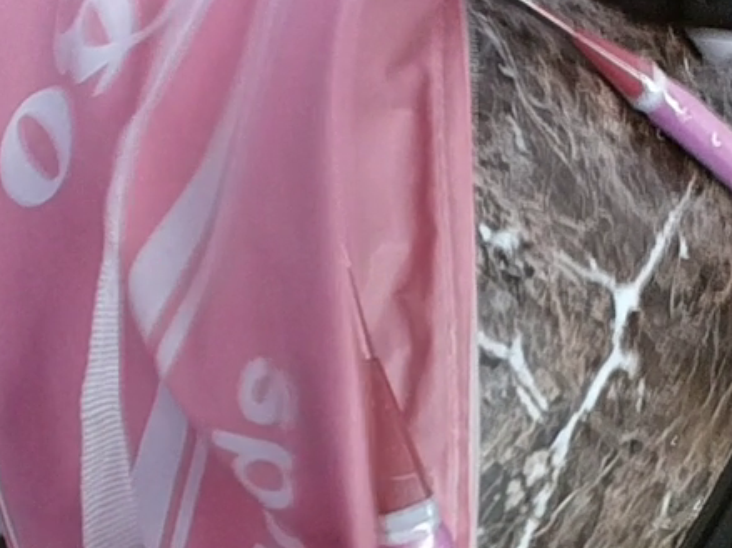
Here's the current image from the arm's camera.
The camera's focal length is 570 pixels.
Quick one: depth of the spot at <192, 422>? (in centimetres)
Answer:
12.7 centimetres
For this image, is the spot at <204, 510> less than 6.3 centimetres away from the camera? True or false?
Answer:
false
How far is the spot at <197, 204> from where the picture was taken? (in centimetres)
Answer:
13.9 centimetres
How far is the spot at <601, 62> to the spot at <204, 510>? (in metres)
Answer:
0.255 metres
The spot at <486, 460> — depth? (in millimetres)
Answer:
188 millimetres
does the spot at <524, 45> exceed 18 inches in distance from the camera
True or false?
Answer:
false
